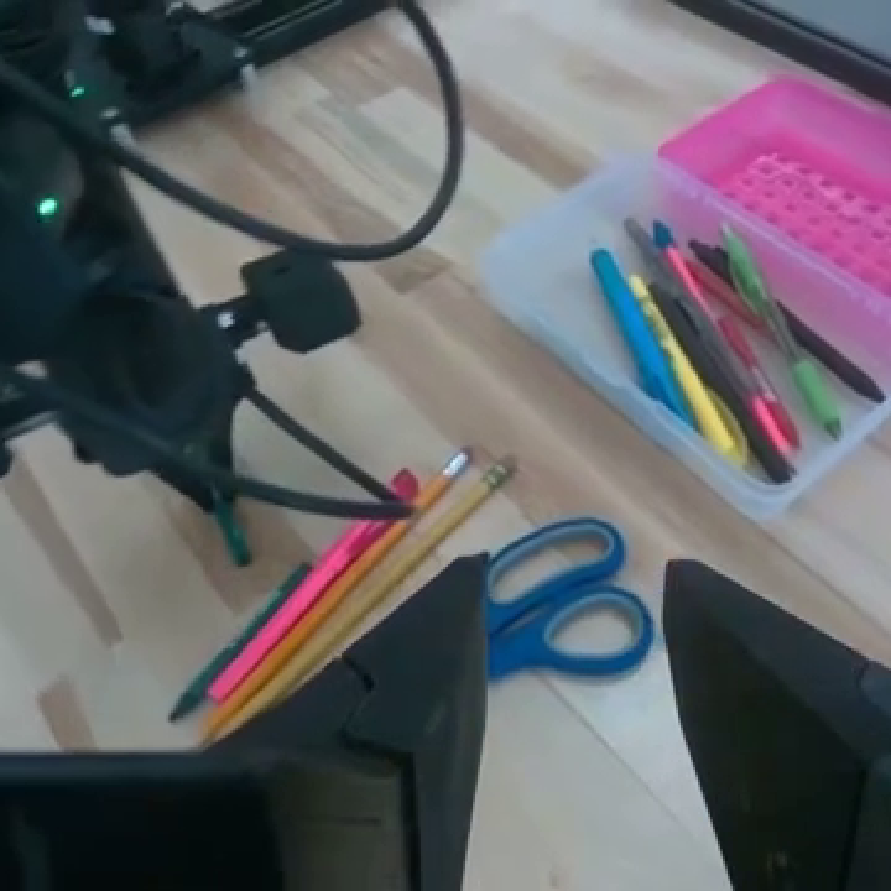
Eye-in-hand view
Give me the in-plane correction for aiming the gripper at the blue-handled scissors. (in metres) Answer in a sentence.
Aligning the claw with the blue-handled scissors in the gripper's frame takes 0.000 m to the left and 0.137 m down.
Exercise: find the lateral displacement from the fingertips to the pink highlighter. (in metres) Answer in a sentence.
Compared with the fingertips, the pink highlighter sits off to the side by 0.076 m to the left.
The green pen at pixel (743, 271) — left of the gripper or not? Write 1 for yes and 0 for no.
0
